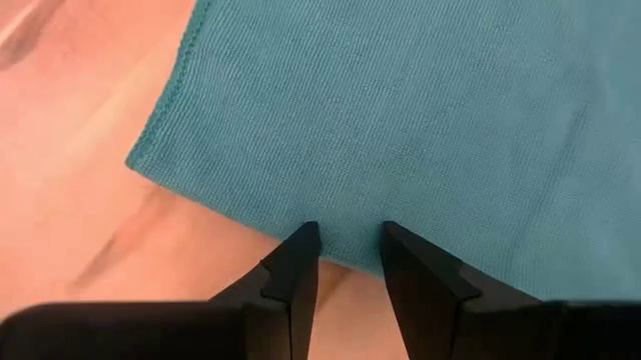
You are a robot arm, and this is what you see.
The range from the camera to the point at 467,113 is 11.8 centimetres.
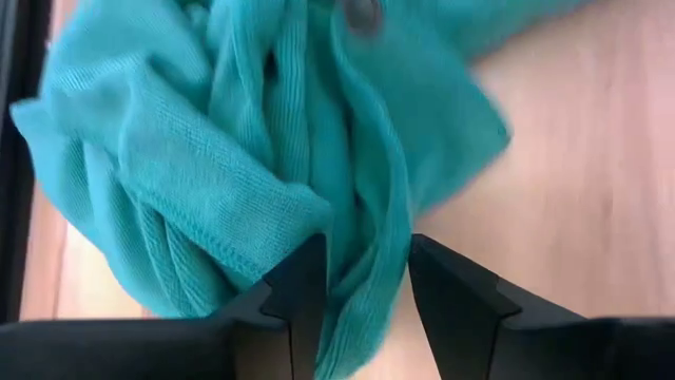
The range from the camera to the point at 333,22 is 12.1 centimetres.
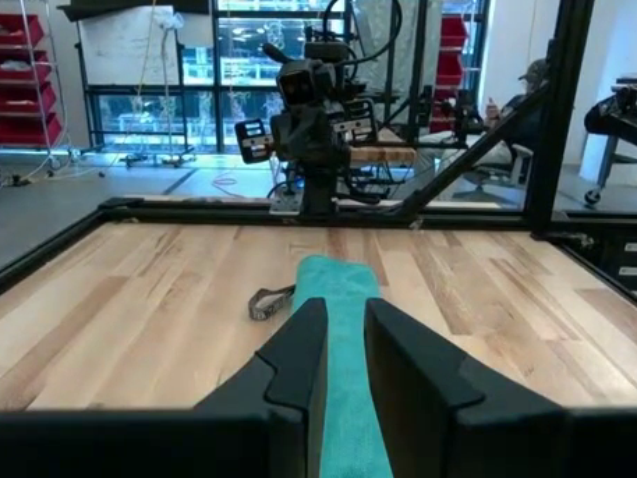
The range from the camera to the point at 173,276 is 58.6 centimetres.
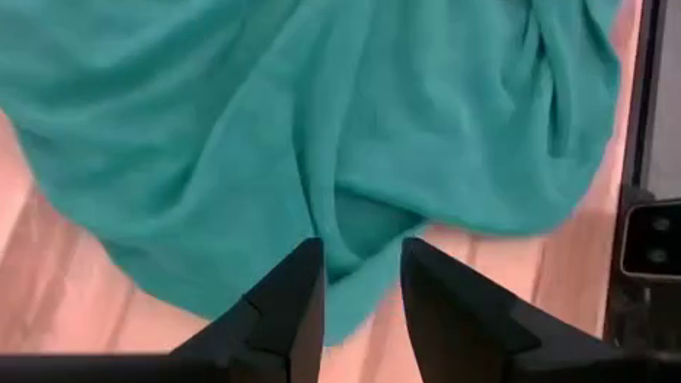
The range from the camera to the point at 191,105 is 24.8 centimetres.
